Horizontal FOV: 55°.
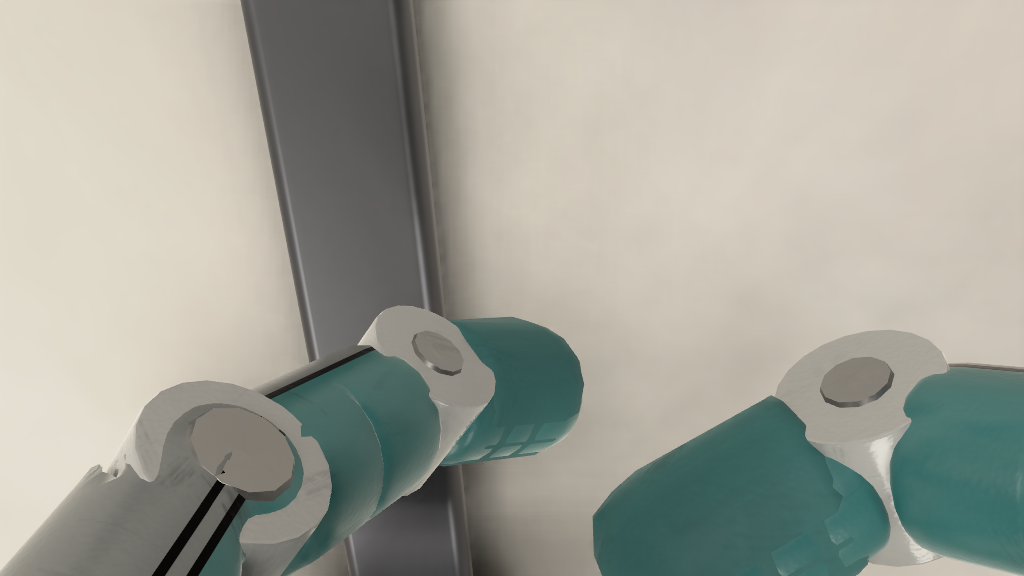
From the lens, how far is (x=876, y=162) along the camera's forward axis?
157 mm

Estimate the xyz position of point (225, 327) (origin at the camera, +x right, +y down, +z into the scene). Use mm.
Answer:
(-52, 7, 179)

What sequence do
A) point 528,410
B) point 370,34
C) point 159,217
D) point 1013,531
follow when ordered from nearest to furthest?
point 1013,531 < point 528,410 < point 370,34 < point 159,217

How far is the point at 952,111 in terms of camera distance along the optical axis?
15.2cm

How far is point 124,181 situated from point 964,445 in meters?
0.137

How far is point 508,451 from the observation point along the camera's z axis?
123 mm

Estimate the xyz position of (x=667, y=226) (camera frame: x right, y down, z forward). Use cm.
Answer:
(2.6, -1.0, 16.4)

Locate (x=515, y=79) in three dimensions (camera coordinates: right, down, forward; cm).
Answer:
(0.1, -3.3, 15.3)

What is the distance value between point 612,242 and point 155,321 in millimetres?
84

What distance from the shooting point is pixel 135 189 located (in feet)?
0.545

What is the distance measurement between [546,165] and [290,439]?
0.084 metres

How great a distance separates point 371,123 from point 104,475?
0.273 feet

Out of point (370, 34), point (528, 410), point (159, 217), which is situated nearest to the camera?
point (528, 410)

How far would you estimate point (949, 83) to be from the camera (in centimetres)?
15.0

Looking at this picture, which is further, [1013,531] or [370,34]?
[370,34]

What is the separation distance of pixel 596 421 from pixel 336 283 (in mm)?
56

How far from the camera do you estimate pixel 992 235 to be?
0.532ft

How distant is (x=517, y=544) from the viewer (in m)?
0.202

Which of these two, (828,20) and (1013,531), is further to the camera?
(828,20)

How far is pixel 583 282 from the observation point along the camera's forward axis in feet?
0.559

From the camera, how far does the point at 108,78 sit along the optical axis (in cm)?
15.7

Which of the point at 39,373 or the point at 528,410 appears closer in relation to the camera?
the point at 528,410
